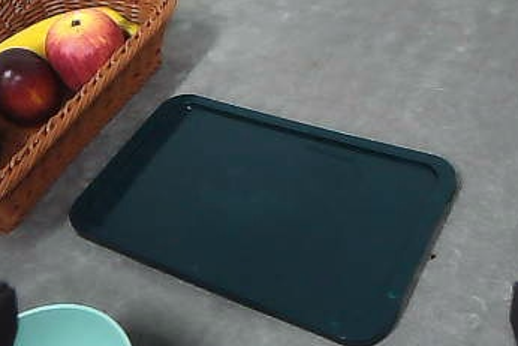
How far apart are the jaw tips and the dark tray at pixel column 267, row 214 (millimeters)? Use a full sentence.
Right now, the dark tray is 371 mm from the gripper tips.

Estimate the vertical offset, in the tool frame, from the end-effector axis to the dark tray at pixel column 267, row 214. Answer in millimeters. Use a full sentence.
The up/down move of the end effector in its own frame that lines it up with the dark tray at pixel column 267, row 214 is 157 mm down.

